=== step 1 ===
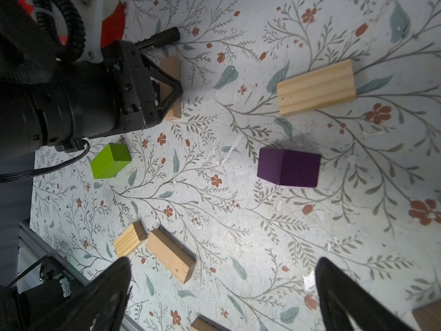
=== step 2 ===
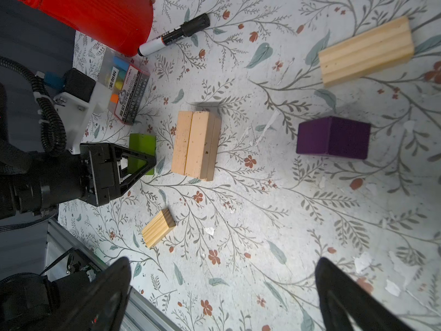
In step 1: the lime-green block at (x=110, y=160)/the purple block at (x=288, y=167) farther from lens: lime-green block
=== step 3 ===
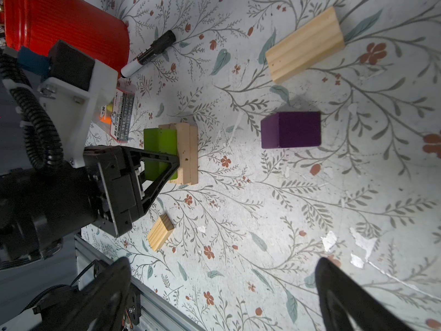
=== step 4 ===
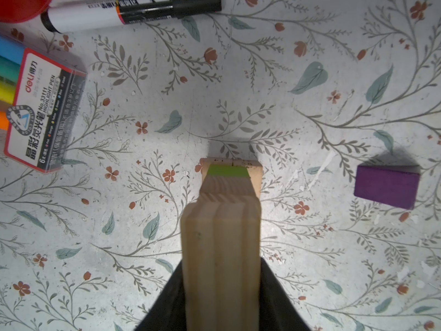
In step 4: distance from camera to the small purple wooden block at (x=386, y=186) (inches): 6.4
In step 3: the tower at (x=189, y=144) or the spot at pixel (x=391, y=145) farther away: tower at (x=189, y=144)
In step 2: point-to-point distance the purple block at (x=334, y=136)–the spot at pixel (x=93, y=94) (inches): 10.5
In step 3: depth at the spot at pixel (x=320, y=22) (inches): 5.8
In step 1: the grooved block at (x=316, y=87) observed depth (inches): 6.2
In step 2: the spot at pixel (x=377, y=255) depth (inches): 6.0
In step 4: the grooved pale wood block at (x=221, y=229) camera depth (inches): 2.6
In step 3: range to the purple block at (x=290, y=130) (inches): 6.3
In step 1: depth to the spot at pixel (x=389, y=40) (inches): 5.7
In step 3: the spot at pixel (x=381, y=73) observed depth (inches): 5.4
